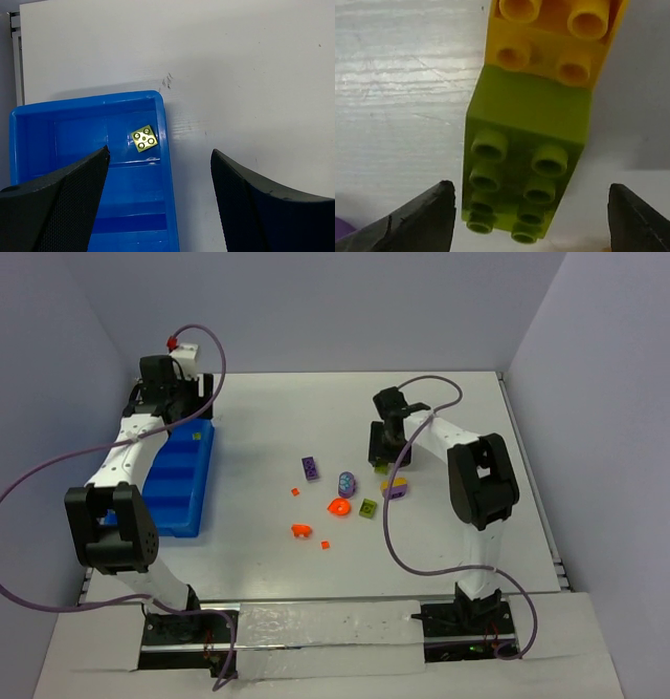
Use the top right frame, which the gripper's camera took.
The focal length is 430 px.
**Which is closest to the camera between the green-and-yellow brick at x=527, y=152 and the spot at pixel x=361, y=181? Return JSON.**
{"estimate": "green-and-yellow brick at x=527, y=152"}

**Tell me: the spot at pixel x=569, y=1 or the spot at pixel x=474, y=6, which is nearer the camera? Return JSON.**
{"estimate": "spot at pixel x=569, y=1"}

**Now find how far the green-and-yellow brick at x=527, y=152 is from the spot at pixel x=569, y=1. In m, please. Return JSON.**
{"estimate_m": 0.040}

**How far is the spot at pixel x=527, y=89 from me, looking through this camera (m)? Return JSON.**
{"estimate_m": 0.117}

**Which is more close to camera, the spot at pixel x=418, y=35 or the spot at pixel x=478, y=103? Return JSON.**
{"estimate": "spot at pixel x=478, y=103"}

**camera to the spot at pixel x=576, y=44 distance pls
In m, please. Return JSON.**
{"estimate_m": 0.108}

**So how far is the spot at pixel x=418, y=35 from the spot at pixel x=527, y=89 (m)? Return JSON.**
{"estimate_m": 0.049}

